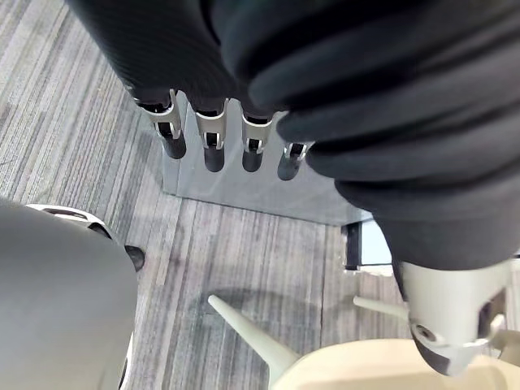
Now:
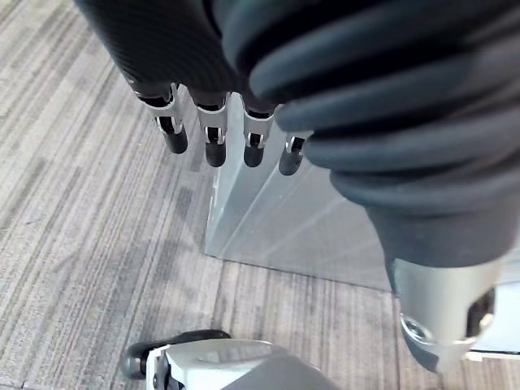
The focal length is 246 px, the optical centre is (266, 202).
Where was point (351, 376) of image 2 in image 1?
[285, 285]
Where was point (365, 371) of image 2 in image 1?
[296, 282]
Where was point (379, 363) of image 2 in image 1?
[309, 277]
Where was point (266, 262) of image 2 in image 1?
[219, 199]
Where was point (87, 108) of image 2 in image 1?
[44, 53]
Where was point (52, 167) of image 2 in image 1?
[17, 112]
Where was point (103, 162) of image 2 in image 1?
[65, 108]
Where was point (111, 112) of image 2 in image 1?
[70, 57]
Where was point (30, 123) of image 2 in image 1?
out of view
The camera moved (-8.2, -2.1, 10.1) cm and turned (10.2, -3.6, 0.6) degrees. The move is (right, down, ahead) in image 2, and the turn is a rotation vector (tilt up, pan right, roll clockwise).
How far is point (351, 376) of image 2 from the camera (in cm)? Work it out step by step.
In image 1: (285, 285)
Lens distortion: small
Without the rotation = (285, 285) rotated by (-10.2, 3.6, -0.6) degrees = (304, 338)
Shift in x = 304 - 351 = -47 px
Pixels from centre = 304 - 266 = 38 px
Depth = (focal length · move right - pixels from centre · move ahead) / shift = (246 · (-8.2) - 38 · 10.1) / (-47) = (-2017.2 - 383.8) / (-47) = -2401 / (-47) = 51.1 cm
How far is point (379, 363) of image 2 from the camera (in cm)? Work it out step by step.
In image 1: (309, 277)
Lens distortion: small
Without the rotation = (309, 277) rotated by (-10.2, 3.6, -0.6) degrees = (330, 329)
Shift in x = 330 - 379 = -49 px
Pixels from centre = 330 - 266 = 64 px
Depth = (focal length · move right - pixels from centre · move ahead) / shift = (246 · (-8.2) - 64 · 10.1) / (-49) = (-2017.2 - 646.4) / (-49) = -2663.6 / (-49) = 54.4 cm
